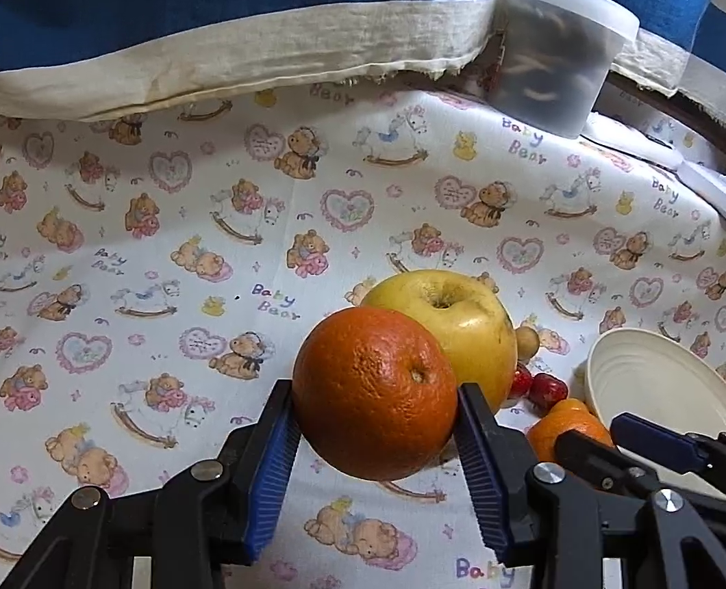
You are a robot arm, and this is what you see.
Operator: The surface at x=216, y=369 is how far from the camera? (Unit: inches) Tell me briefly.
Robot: About 8.8 in.
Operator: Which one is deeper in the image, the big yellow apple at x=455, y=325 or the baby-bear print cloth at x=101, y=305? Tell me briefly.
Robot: My answer is the baby-bear print cloth.
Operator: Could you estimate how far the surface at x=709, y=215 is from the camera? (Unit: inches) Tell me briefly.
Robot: I'd estimate 10.3 in.
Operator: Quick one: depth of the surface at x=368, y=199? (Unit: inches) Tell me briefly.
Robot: Approximately 11.1 in.
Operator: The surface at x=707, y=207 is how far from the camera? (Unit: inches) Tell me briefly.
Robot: About 10.3 in.
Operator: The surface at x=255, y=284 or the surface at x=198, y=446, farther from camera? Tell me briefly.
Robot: I'd go with the surface at x=255, y=284.
